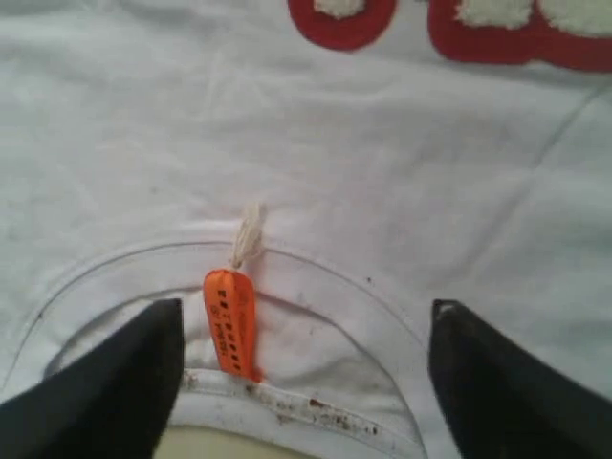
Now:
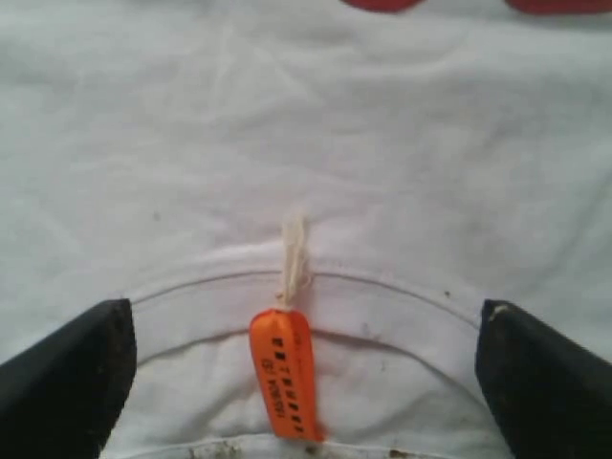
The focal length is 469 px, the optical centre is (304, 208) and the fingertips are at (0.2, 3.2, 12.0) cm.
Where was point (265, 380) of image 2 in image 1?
[213, 322]
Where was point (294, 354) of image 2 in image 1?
[234, 305]
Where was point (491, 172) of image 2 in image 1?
[412, 187]
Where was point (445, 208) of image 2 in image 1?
[372, 212]
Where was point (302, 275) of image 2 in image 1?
[252, 248]
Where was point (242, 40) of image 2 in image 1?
[229, 62]
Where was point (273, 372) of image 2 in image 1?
[219, 317]
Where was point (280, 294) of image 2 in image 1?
[230, 258]
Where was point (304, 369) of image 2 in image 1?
[247, 321]
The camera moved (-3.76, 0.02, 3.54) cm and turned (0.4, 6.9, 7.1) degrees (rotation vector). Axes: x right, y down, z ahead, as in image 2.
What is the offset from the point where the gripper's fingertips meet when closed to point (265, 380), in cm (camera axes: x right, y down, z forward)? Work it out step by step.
Same point in image 1: (213, 322)
Lens distortion: small
With the camera's turn undone = (213, 322) rotated by (-0.4, -6.9, -7.1) degrees = (168, 343)
Shift in x = 168 − 265 = -97 px
Pixels from centre = 168 − 304 = -136 px
Depth = (focal length × move right − pixels from centre × move ahead) / shift = (469 × (-3.76) − (-136) × 3.54) / (-97) = (-1763.44 − (-481.44)) / (-97) = -1282 / (-97) = 13.2 cm
Right of the camera = (x − centre x) × depth / focal length = (265 − 304) × 13.2 / 469 = -1.1 cm
Down from the camera = (y − centre y) × depth / focal length = (380 − 208) × 13.2 / 469 = 4.8 cm
From the fingertips = (right, down, depth) − fingertips = (-1.1, 4.8, 13.2) − (0.2, 3.2, 12.0) = (-1.3, 1.6, 1.2) cm
Between the fingers? no
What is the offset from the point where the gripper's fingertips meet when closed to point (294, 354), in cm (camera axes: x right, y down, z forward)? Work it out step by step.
Same point in image 1: (234, 305)
Lens distortion: small
With the camera's turn undone = (234, 305) rotated by (-0.4, -6.9, -7.1) degrees = (188, 322)
Shift in x = 188 − 294 = -106 px
Pixels from centre = 188 − 304 = -116 px
Depth = (focal length × move right − pixels from centre × move ahead) / shift = (469 × (-3.76) − (-116) × 3.54) / (-106) = (-1763.44 − (-410.64)) / (-106) = -1352.8 / (-106) = 12.8 cm
Right of the camera = (x − centre x) × depth / focal length = (294 − 304) × 12.8 / 469 = -0.3 cm
Down from the camera = (y − centre y) × depth / focal length = (354 − 208) × 12.8 / 469 = 4.0 cm
From the fingertips = (right, down, depth) − fingertips = (-0.3, 4.0, 12.8) − (0.2, 3.2, 12.0) = (-0.5, 0.8, 0.8) cm
Between the fingers? yes
